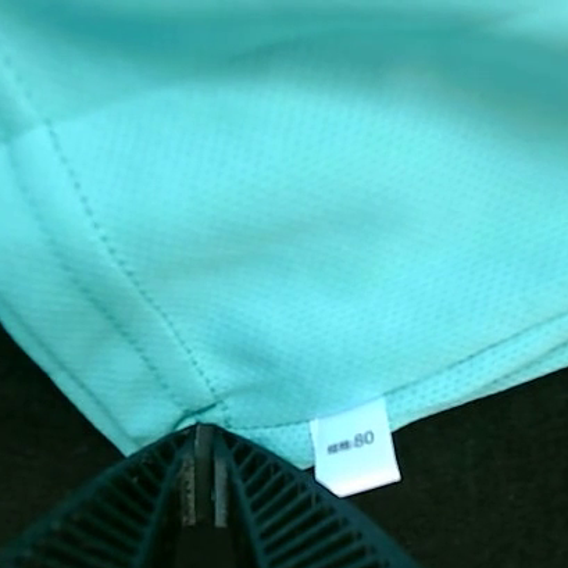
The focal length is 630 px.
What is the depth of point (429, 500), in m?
0.163
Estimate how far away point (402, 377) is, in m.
0.133
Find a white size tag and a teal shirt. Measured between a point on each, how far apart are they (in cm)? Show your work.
White size tag: at (354, 447), depth: about 13.3 cm
Teal shirt: at (356, 236), depth: about 12.6 cm
Difference across the image: about 4.4 cm
Depth difference = 13.3 - 12.6 = 0.7 cm
Distance = sqrt(difference across the image^2 + depth difference^2) = sqrt(4.4^2 + 0.7^2) = 4.5 cm
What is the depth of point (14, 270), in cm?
11.9
